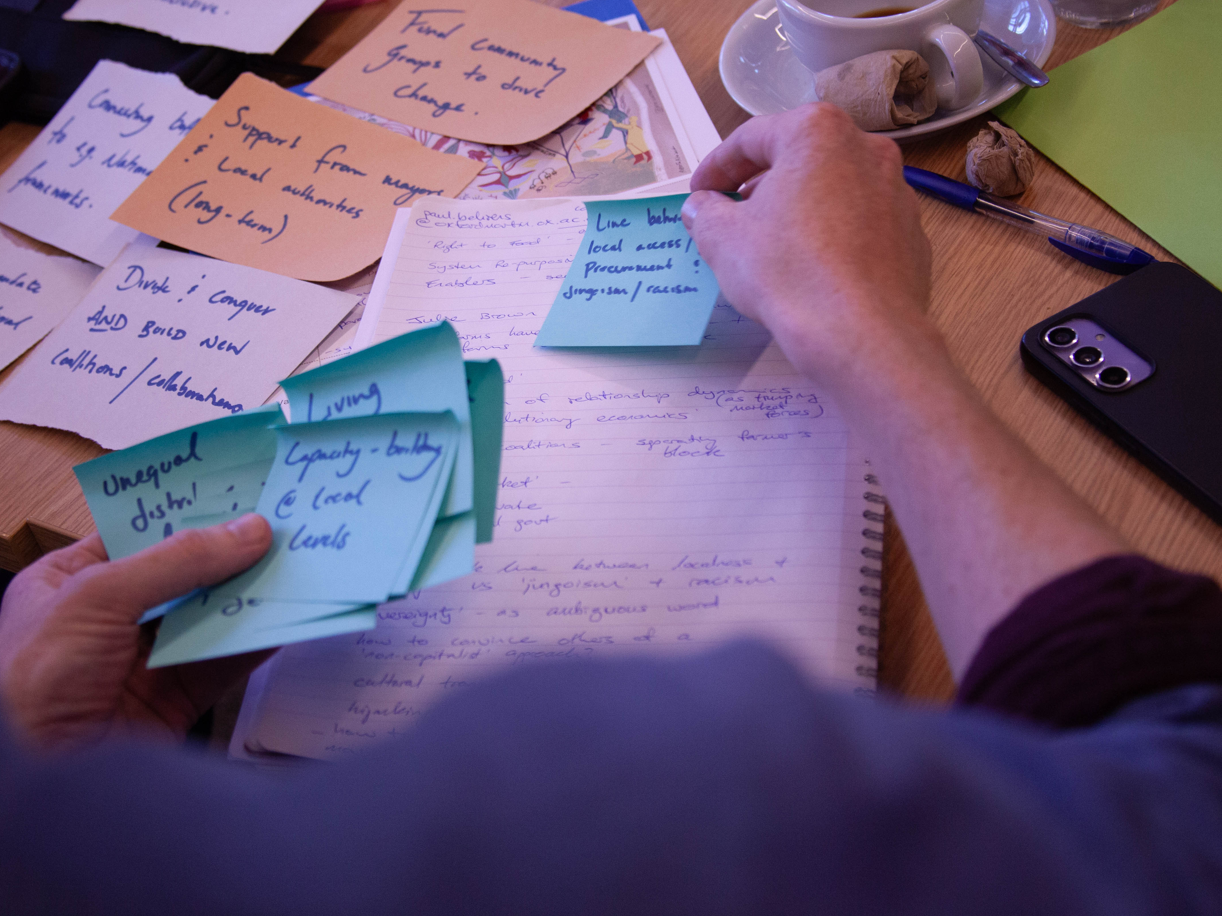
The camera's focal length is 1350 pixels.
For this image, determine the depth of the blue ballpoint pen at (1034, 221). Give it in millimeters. About 538 mm.
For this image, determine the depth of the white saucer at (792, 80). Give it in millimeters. About 626 mm.
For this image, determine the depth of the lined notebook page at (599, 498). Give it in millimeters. About 480 mm.
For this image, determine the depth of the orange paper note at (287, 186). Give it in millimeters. About 641 mm.
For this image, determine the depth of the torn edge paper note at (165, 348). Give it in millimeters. About 588 mm.
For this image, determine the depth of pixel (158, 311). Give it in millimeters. About 606 mm.
